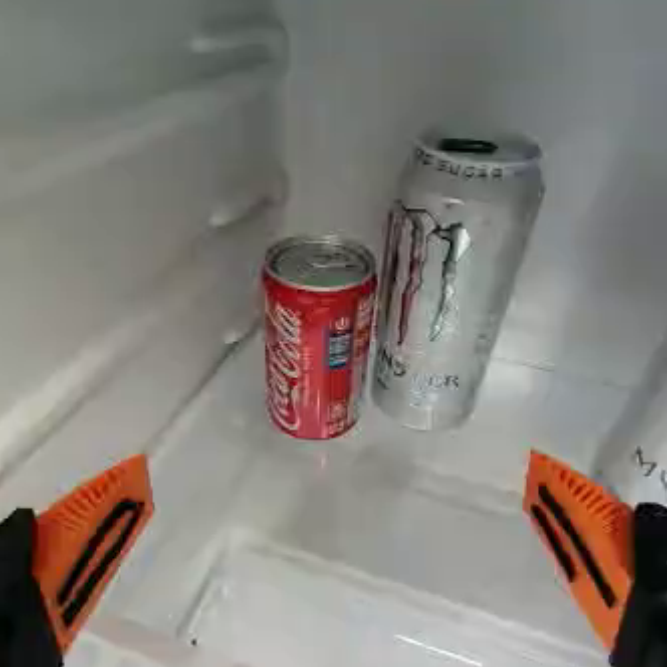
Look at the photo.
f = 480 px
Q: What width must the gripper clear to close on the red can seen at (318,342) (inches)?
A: 2.1 in
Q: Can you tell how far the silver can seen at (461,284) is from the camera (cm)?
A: 21.8 cm
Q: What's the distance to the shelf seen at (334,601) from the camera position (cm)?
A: 36.8 cm
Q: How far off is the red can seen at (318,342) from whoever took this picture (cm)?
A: 22.2 cm
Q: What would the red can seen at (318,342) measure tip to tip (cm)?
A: 10.6 cm
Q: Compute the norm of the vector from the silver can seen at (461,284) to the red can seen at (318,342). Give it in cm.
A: 7.0 cm
